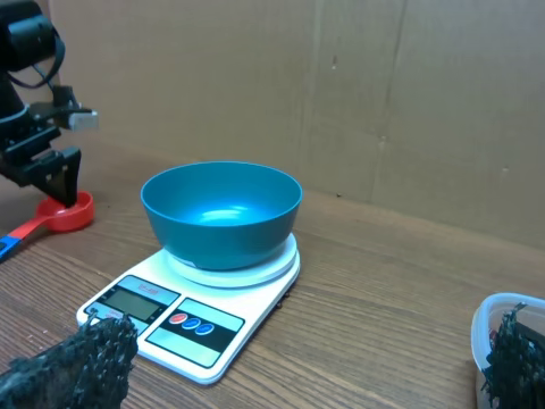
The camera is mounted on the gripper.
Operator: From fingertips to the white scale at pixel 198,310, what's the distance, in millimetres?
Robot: 276 mm in a straight line.
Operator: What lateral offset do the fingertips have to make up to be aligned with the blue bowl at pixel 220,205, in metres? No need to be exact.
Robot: 0.12 m left, approximately.
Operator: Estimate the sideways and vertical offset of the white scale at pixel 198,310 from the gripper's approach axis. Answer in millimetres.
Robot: The gripper should go 111 mm left and 161 mm down.
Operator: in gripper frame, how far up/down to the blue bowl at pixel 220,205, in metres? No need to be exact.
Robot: The TCP, moving up or down in the gripper frame to center on the blue bowl at pixel 220,205, needs to go 0.12 m down.
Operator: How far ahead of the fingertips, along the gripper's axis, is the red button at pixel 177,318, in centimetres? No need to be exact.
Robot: Close to 18 cm.
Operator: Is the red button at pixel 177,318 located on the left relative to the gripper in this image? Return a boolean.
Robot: true
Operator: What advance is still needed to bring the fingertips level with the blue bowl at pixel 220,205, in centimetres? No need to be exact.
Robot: 34 cm from the fingertips.
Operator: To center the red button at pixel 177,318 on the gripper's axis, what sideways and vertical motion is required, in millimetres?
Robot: To line the gripper up with the red button at pixel 177,318 in its own frame, it should move 126 mm left and 160 mm down.
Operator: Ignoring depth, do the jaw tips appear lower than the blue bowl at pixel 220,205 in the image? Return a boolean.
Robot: True.
